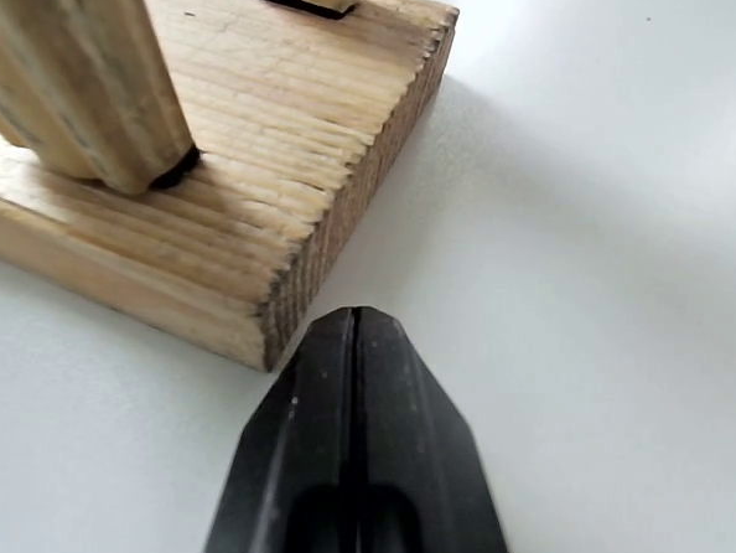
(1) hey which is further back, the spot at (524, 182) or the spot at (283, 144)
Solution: spot at (524, 182)
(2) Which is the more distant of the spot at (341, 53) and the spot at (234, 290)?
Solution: spot at (341, 53)
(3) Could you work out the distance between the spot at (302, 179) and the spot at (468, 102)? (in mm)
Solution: 92
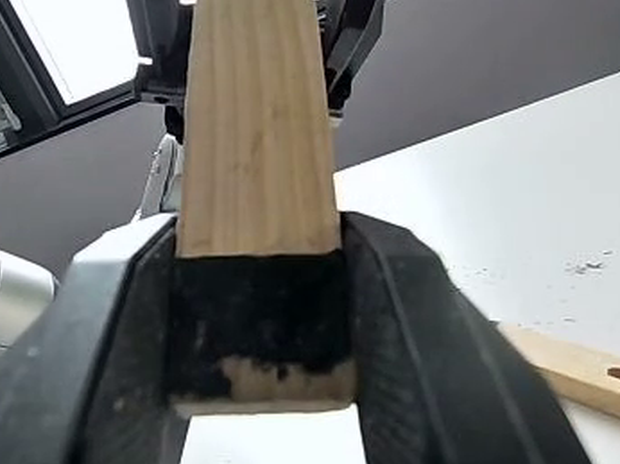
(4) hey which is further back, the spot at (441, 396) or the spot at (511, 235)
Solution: spot at (511, 235)
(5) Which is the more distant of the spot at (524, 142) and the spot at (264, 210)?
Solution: spot at (524, 142)
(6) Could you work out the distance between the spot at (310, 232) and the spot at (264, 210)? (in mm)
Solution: 10
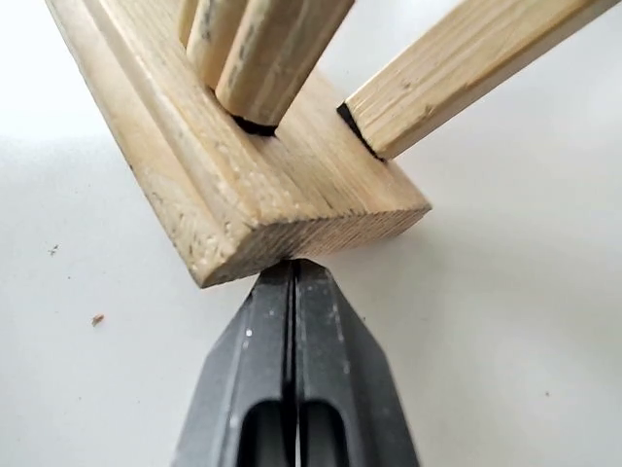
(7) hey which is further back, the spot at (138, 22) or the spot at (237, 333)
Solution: spot at (138, 22)
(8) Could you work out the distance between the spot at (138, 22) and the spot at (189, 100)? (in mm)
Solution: 38
